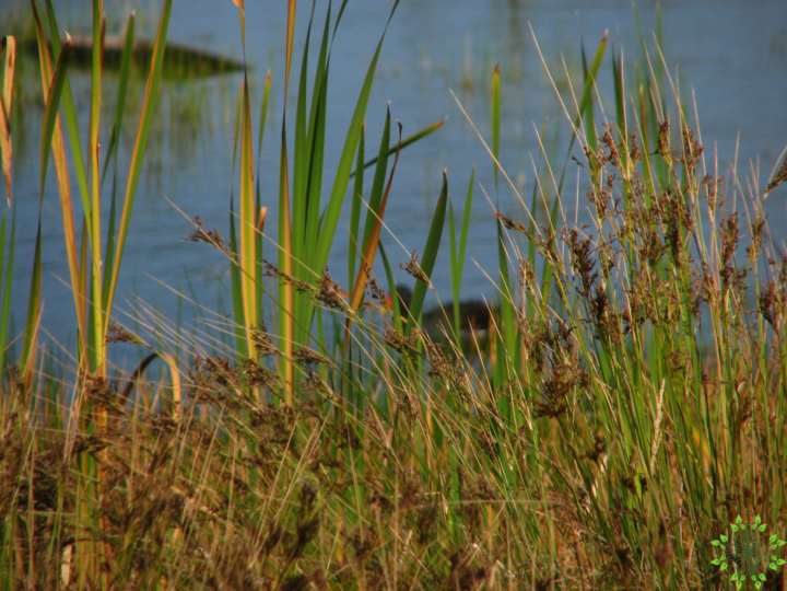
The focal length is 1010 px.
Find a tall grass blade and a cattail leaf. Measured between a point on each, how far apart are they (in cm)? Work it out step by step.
Tall grass blade: at (247, 222), depth: about 225.7 cm
Cattail leaf: at (430, 254), depth: about 229.5 cm
Difference in the image plane: about 41.6 cm
Depth difference = 229.5 - 225.7 = 3.8 cm
Total distance = sqrt(difference in the image plane^2 + depth difference^2) = sqrt(41.6^2 + 3.8^2) = 41.8 cm
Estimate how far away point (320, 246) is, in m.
2.358
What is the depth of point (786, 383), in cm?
199.5
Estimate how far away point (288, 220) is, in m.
2.364
